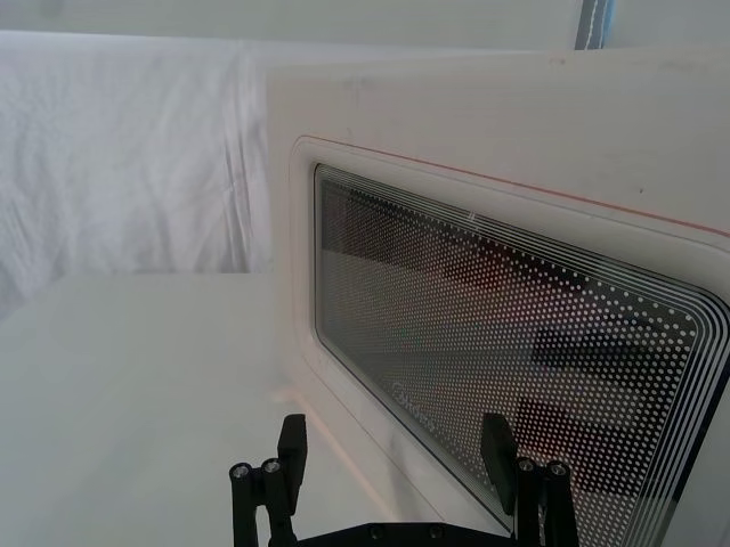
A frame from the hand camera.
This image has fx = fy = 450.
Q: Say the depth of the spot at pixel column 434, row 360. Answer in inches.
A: 8.8 in
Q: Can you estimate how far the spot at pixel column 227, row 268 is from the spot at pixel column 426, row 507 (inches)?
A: 20.9 in
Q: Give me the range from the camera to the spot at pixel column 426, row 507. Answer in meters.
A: 0.245 m
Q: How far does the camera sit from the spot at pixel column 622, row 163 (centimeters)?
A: 12.7 cm
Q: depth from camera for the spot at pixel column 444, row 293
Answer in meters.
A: 0.208 m
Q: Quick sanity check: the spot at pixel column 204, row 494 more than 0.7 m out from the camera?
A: No
